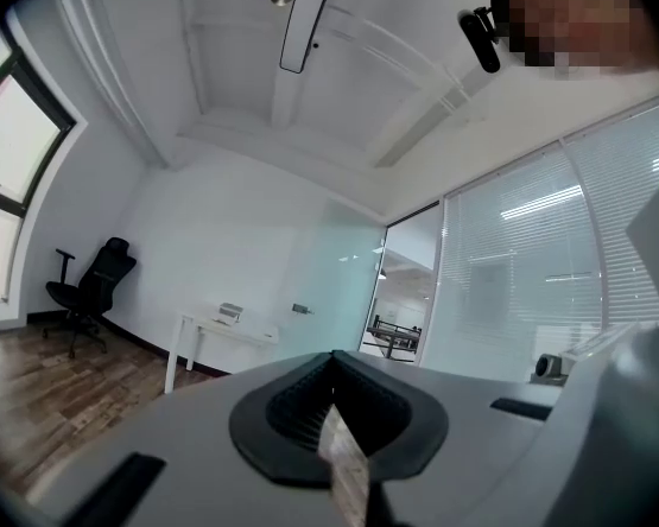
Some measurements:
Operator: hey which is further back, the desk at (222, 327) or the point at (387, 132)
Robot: the point at (387, 132)
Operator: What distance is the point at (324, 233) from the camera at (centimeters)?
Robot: roughly 204.9 cm
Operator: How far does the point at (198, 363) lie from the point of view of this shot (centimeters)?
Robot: roughly 152.5 cm
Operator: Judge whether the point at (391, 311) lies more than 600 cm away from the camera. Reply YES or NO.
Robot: NO
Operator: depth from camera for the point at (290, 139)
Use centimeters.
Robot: roughly 222.6 cm
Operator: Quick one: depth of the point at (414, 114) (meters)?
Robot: roughly 1.611 m
